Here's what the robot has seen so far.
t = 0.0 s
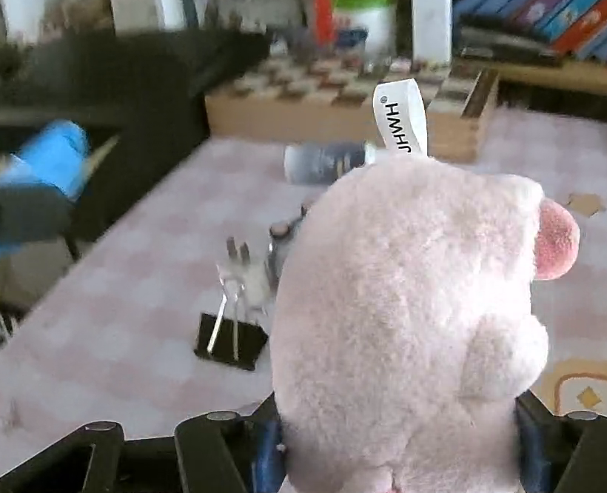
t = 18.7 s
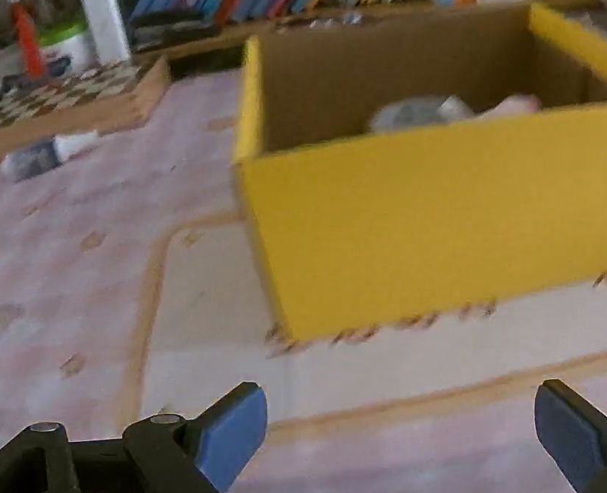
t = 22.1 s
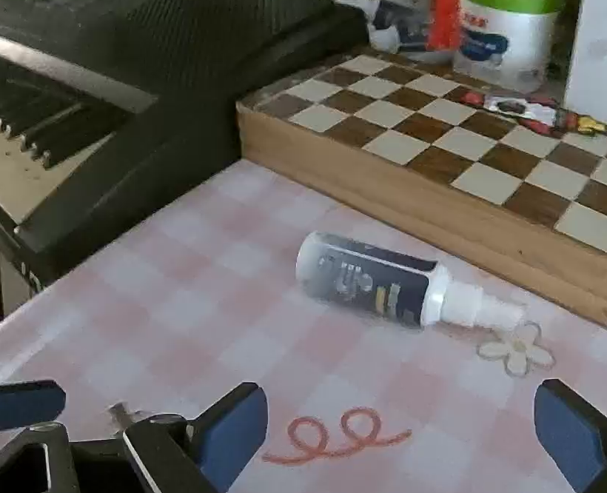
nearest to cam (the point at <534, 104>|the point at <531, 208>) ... point at <531, 208>
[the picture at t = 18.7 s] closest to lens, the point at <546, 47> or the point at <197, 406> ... point at <197, 406>
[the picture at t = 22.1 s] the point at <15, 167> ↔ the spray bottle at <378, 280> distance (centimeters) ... 33
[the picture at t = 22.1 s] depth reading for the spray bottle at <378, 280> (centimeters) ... 27
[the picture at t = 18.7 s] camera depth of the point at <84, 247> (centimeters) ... 44
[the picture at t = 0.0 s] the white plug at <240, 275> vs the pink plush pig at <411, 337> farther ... white plug
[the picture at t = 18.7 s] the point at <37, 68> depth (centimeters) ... 73
